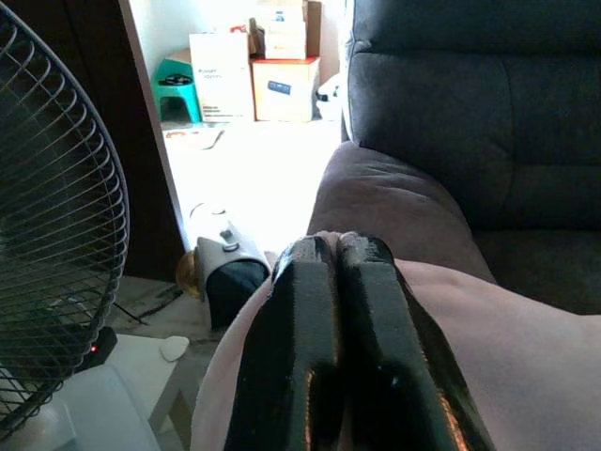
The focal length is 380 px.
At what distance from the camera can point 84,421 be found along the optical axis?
487 millimetres

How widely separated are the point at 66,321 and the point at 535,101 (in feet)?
2.519

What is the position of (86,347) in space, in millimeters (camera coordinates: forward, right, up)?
(311, -179, -101)

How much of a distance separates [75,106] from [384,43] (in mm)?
588

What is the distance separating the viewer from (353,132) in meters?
0.774

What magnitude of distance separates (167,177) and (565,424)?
1072 millimetres

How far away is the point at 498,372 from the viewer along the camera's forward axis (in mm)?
89

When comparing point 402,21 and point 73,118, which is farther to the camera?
point 402,21

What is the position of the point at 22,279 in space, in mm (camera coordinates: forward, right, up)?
(285, -212, -41)

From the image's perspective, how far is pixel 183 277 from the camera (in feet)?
3.616

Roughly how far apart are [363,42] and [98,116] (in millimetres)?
577

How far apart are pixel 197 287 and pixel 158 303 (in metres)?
0.209

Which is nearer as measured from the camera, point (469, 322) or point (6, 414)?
point (469, 322)

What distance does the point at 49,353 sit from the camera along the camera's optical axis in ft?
0.981

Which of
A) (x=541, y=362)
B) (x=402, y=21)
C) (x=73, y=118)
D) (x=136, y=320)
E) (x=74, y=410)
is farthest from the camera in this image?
(x=136, y=320)

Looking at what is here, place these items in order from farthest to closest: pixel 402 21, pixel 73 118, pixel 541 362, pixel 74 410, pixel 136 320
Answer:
pixel 136 320
pixel 402 21
pixel 74 410
pixel 73 118
pixel 541 362

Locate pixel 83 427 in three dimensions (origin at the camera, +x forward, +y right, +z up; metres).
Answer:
(0.477, -0.279, -0.256)

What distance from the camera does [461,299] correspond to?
0.108 m

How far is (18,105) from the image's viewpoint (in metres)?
0.253

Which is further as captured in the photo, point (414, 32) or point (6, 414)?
point (414, 32)

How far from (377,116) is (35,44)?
58.0 cm

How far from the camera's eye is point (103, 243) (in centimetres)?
31.1

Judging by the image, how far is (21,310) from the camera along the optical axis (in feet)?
0.936
